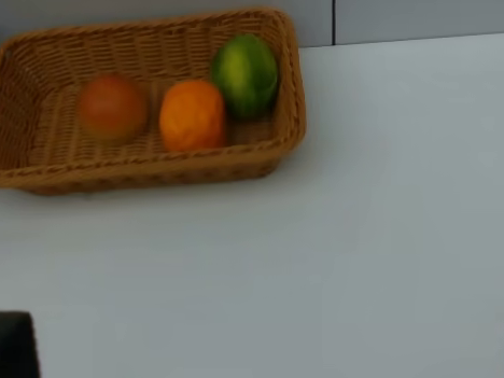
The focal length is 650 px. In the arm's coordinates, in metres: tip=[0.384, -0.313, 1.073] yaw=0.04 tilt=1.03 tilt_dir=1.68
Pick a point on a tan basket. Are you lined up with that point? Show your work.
Tan basket: pixel (125, 169)
Going straight down, the gripper lands: below the picture
Gap right in the picture ≈ -0.141 m
Gap up in the picture ≈ 0.270 m
Picture right, in the arm's axes = (cos(yaw), sin(yaw)) = (cos(0.04), sin(0.04)) = (0.999, 0.040)
Picture up, in the arm's axes = (-sin(yaw), cos(yaw)) = (-0.040, 0.999)
Move = gap right × picture right + gap up × picture up = -0.141 × (0.999, 0.040) + 0.270 × (-0.040, 0.999) = (-0.152, 0.264) m
Target = tip + move = (0.384, -0.313) + (-0.152, 0.264) = (0.232, -0.049) m
Length of the move = √((-0.152)² + 0.264²) = 0.305 m
Lined up (within 0.02 m)? 0.305 ≥ 0.02, so no
